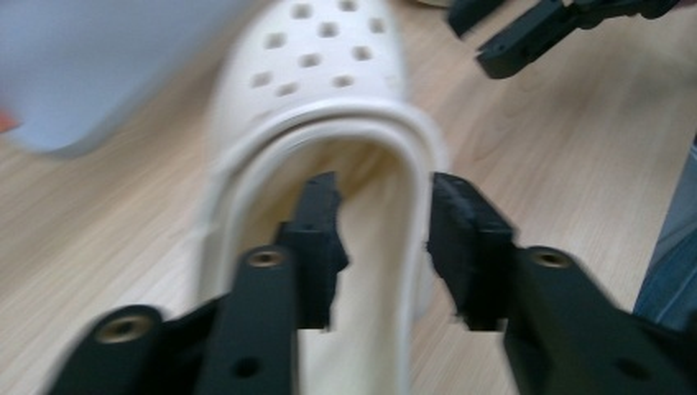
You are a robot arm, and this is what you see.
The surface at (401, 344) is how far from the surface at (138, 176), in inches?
6.7 in
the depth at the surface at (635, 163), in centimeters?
25.5 cm
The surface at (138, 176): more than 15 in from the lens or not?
nope
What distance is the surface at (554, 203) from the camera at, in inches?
9.2 in
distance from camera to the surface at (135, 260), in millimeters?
185 mm
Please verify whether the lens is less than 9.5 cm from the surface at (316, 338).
nope
